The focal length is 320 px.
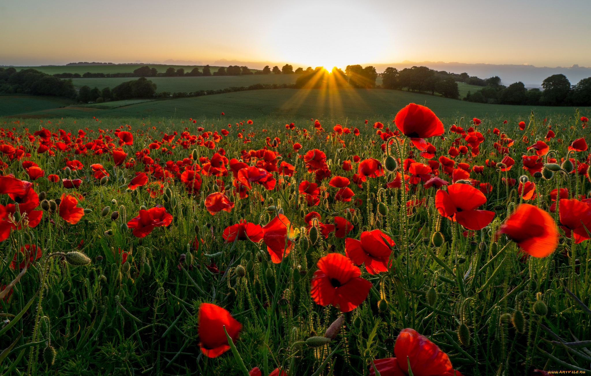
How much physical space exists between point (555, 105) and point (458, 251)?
44.5 metres

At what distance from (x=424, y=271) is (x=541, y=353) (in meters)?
0.58

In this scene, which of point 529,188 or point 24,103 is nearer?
point 529,188

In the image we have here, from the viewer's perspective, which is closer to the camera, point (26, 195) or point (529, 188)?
point (26, 195)

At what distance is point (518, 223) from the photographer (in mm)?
923

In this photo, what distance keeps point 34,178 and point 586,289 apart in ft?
11.2

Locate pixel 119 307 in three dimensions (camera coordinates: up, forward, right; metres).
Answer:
(-0.50, 1.35, -0.74)

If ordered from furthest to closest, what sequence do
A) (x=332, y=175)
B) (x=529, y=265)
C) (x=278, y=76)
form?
(x=278, y=76) → (x=332, y=175) → (x=529, y=265)

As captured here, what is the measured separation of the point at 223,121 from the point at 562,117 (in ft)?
44.3

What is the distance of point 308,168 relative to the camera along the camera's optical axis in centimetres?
289

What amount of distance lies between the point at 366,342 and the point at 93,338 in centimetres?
104

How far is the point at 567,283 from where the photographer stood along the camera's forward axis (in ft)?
4.85

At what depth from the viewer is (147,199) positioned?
10.1ft

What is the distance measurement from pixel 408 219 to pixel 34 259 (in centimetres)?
206

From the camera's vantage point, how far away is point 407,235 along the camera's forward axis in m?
1.19

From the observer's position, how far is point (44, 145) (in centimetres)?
387

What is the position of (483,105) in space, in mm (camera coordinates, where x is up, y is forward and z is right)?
(9453, 36656, 21568)

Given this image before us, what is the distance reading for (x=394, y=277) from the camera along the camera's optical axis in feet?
3.70

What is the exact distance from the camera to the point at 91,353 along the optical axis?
49.3 inches

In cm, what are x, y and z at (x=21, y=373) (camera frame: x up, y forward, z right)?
(-59, 102, -87)

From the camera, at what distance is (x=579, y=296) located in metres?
1.33

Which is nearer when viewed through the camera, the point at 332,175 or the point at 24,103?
the point at 332,175

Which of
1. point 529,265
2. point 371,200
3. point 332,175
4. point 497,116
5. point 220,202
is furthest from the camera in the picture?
point 497,116
